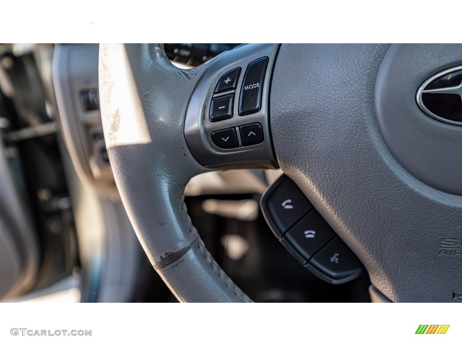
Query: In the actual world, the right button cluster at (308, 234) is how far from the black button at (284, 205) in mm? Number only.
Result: 23
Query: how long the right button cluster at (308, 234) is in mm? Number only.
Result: 76
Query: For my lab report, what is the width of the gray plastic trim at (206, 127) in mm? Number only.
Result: 47
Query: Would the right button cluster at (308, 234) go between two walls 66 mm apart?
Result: yep
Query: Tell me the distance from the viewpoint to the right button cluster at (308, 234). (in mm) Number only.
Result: 385
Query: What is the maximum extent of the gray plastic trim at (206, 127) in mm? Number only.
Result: 73
